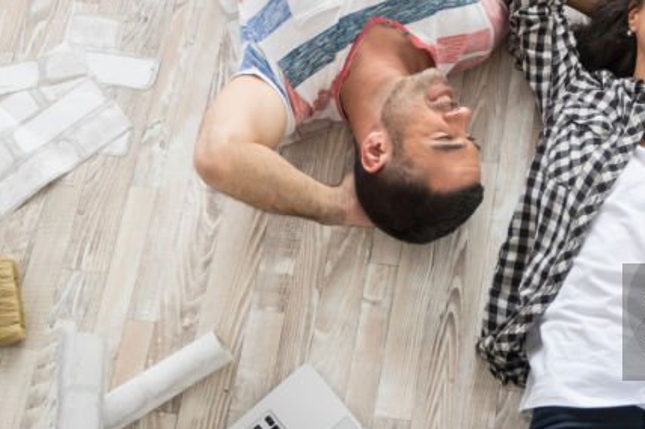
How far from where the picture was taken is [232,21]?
2.33m

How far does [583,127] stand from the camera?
76.6 inches

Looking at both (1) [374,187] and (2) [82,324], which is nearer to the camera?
(1) [374,187]

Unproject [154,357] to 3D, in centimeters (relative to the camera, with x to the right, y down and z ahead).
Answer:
(-32, 27, 216)

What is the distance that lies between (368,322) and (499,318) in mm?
295

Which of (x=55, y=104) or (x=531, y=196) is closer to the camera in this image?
(x=531, y=196)

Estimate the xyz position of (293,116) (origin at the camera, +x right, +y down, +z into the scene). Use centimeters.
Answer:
(-5, -18, 204)

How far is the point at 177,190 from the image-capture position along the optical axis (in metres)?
2.25

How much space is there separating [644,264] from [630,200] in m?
0.12

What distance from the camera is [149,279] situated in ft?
7.24

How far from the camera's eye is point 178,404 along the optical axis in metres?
2.13

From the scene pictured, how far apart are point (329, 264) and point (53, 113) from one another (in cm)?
67

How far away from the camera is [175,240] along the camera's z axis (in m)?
2.22

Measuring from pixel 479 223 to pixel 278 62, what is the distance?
0.51 meters

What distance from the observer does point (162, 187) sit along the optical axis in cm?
226

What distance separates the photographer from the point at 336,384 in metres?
2.08

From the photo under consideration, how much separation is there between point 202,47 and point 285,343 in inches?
26.3

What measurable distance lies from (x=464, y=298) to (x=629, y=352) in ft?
1.29

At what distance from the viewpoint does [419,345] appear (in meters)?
2.08

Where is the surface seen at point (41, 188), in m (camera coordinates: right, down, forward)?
(-0.56, -0.06, 2.28)
